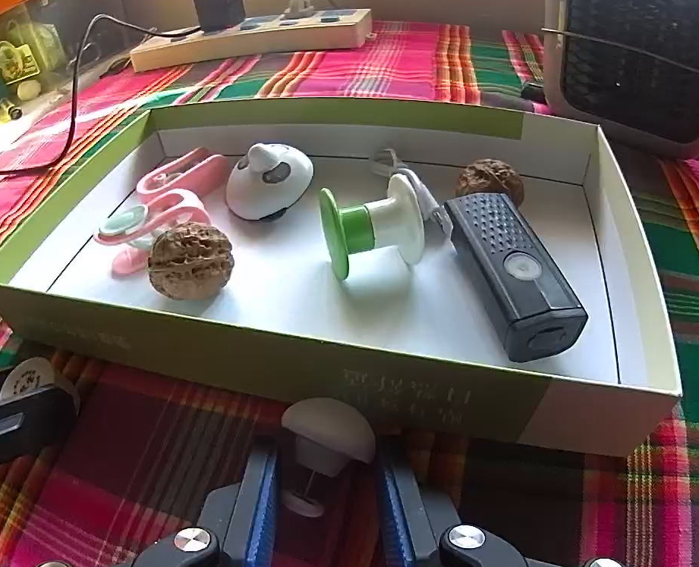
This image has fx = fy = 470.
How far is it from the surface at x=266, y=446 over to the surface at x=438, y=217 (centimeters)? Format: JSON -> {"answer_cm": 11.7}
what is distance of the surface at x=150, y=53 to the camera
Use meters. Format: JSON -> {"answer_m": 0.425}
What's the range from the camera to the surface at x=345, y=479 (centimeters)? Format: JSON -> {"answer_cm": 12.1}
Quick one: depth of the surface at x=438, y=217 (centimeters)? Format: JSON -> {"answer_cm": 18.6}
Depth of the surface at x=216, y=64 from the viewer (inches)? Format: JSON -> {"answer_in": 16.1}
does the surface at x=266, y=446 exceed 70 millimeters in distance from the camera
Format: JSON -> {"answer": true}
